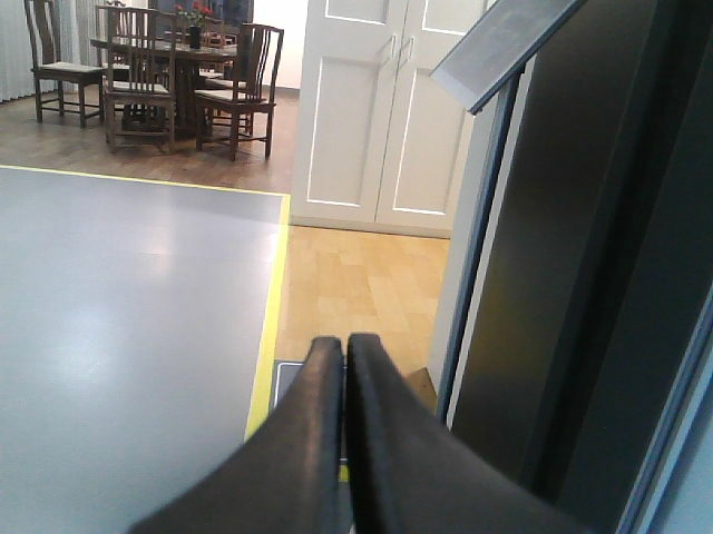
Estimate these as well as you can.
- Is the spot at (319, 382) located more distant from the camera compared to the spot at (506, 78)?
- No
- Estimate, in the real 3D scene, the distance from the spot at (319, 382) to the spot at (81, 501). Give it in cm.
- The 3D distance between the spot at (319, 382) and the spot at (81, 501) comes to 141 centimetres.
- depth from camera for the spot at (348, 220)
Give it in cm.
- Looking through the camera, the spot at (348, 220) is about 317 centimetres away.
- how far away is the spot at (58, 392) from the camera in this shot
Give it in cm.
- From where the picture was taken, the spot at (58, 392) is about 159 centimetres away.
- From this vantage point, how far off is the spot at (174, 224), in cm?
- The camera sees the spot at (174, 224) at a depth of 294 centimetres.
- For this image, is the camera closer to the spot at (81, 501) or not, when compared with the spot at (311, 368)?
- No
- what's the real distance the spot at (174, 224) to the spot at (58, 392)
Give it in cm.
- Straight-line distance, the spot at (174, 224) to the spot at (58, 392): 146 centimetres.
